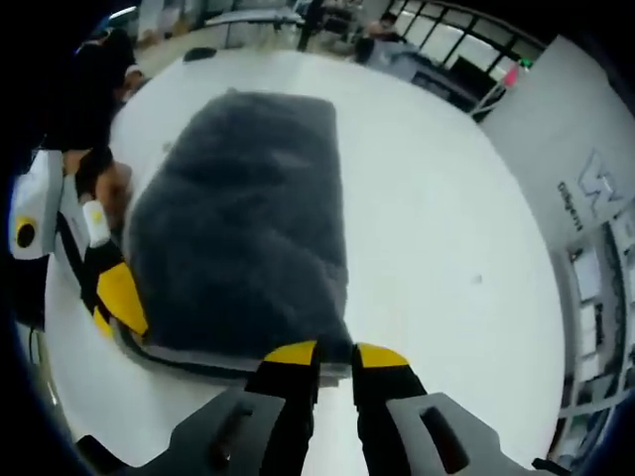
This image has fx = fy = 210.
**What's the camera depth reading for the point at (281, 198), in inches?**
6.4 inches.

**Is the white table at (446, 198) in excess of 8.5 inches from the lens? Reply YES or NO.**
YES.

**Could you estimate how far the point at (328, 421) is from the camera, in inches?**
5.0 inches.

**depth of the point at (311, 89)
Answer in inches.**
12.2 inches.

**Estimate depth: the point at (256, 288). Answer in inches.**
5.0 inches.

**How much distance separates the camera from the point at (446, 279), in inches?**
8.6 inches.

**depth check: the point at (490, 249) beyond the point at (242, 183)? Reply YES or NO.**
YES.

